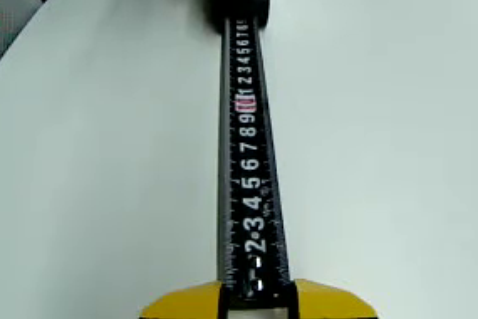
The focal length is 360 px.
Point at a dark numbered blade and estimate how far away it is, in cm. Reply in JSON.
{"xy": [254, 264], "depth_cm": 12.8}
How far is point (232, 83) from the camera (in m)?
0.203
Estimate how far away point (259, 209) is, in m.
0.146
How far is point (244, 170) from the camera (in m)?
0.160
